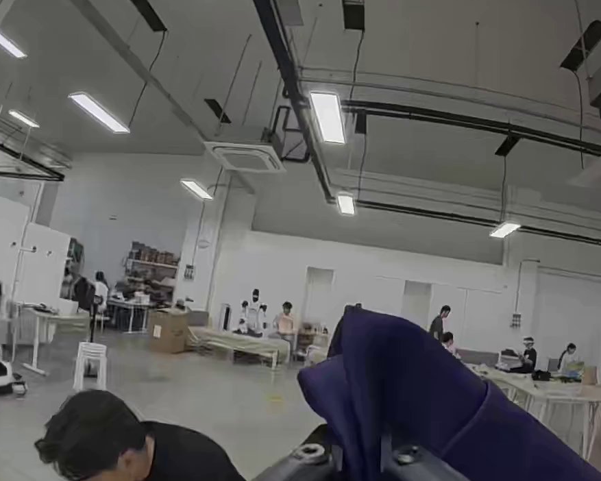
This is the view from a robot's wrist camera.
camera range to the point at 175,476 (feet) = 2.7
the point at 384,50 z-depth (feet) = 18.2
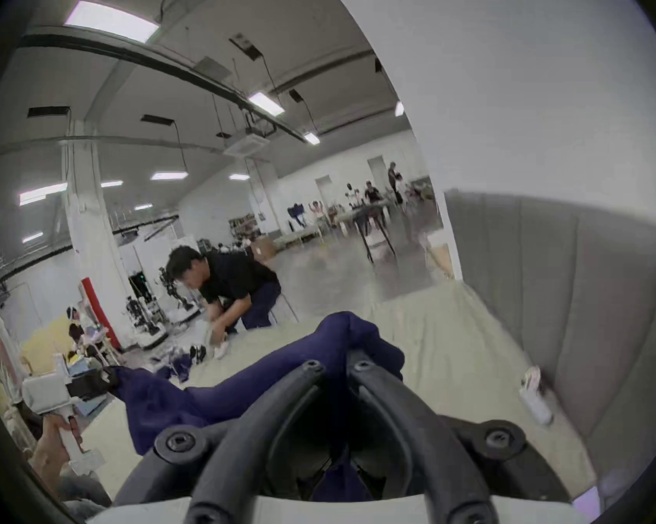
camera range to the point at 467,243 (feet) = 2.2
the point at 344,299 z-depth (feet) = 8.1
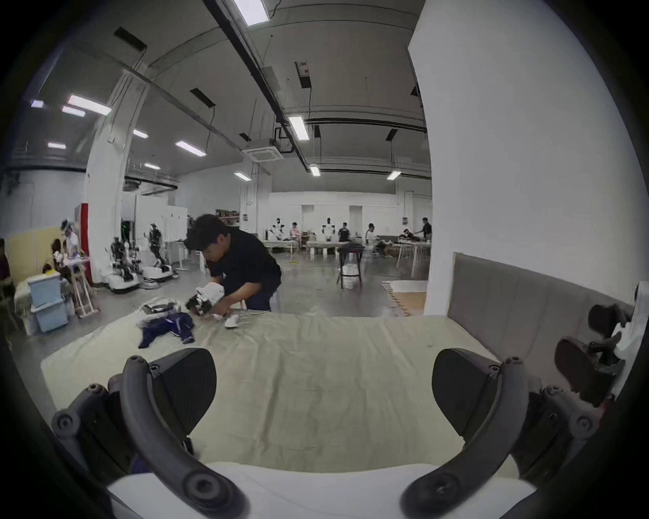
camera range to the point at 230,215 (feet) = 25.9
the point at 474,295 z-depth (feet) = 2.5
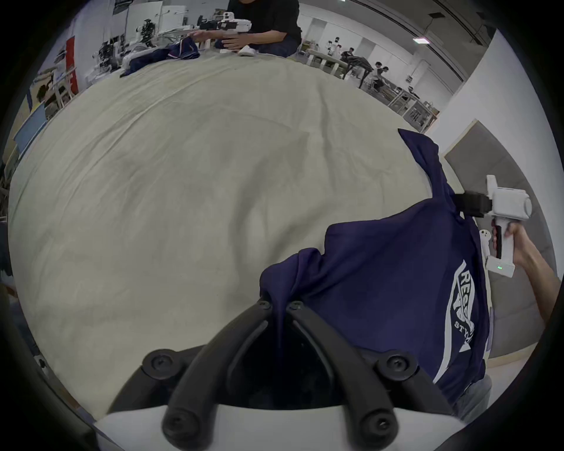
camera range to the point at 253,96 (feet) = 0.7
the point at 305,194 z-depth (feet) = 0.5
